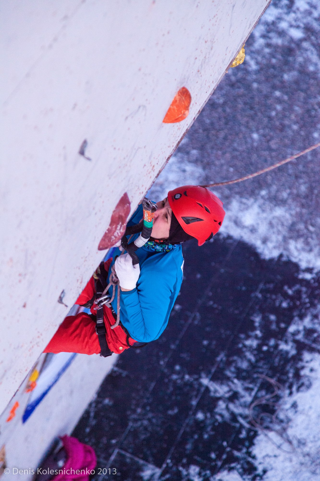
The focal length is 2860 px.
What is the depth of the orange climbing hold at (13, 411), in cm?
1097.8
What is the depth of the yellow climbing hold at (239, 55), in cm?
1064.3
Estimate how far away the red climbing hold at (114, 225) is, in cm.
1029.7
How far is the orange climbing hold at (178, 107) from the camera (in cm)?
1030.5
